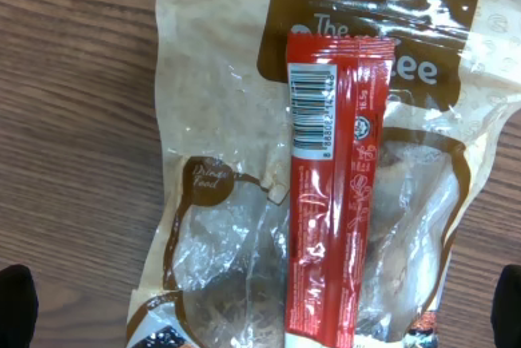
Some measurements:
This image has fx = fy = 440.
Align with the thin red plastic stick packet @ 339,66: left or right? Right.
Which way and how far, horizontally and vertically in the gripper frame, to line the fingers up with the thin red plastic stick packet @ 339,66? Right: 27mm, then up: 31mm.
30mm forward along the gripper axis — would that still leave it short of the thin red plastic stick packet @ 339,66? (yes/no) Yes.
